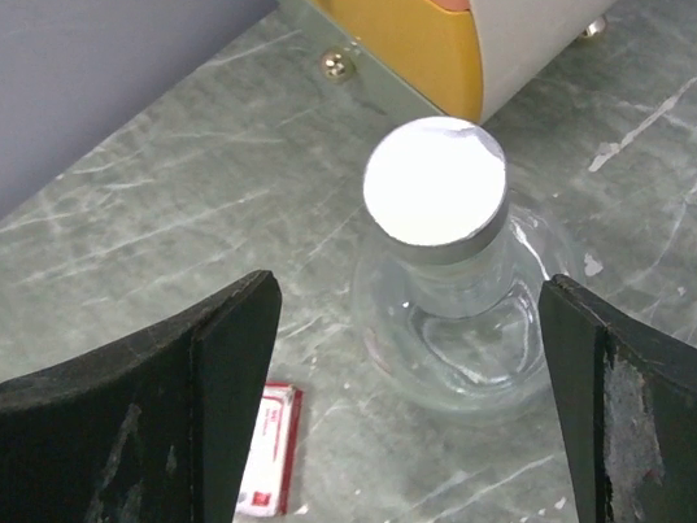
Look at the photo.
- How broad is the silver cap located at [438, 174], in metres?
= 0.031
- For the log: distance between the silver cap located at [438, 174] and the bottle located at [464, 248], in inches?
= 0.7
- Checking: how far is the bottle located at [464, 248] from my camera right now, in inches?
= 4.9
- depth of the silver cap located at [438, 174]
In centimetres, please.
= 12.4
